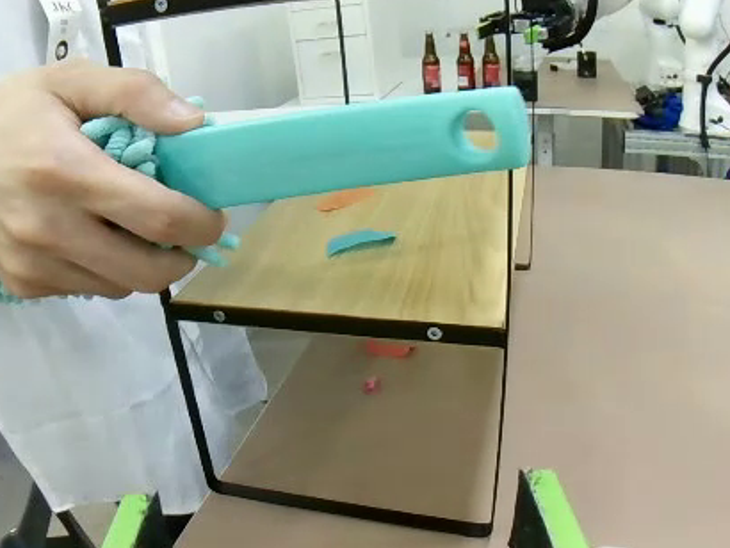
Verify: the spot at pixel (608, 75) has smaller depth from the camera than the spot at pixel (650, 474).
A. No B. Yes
A
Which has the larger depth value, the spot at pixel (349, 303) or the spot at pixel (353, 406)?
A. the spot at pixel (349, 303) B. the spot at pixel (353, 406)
B
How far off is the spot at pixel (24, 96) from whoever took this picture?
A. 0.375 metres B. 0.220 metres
B
